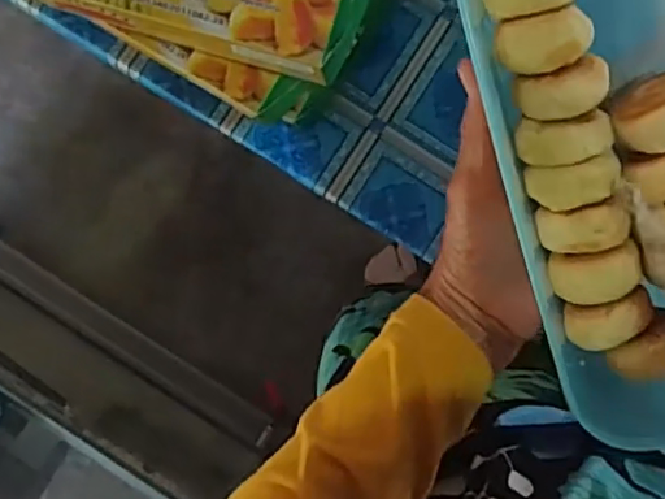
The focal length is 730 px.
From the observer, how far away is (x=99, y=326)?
119.6 centimetres

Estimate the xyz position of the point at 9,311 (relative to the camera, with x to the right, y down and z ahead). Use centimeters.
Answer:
(-48.0, 8.7, 114.6)

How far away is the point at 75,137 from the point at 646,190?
3.810ft

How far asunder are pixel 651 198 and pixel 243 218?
105.0 cm

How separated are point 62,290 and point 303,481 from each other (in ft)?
3.155

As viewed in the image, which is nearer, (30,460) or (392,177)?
(392,177)

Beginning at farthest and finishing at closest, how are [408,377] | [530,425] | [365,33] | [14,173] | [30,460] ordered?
[14,173] → [30,460] → [365,33] → [530,425] → [408,377]

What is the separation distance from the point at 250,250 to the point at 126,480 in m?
0.444

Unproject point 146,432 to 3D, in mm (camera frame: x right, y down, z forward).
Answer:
(-251, 243, 1053)

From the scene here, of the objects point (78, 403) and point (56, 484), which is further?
point (78, 403)

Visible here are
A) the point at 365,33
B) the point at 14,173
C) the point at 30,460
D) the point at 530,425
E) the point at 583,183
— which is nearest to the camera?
the point at 583,183

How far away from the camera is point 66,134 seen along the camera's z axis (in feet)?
4.234

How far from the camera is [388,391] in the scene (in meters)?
0.347

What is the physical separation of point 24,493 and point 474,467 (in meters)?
0.872

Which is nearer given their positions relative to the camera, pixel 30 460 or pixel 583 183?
pixel 583 183

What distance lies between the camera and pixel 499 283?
343 millimetres

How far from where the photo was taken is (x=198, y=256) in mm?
1313

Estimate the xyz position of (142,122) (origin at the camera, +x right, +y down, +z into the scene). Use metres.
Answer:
(-0.333, -0.226, 1.288)

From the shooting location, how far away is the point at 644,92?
0.303m

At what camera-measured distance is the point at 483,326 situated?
1.164 feet

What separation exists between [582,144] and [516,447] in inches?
6.64

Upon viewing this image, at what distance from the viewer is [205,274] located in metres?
1.311

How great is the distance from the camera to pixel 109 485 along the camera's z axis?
1005 mm
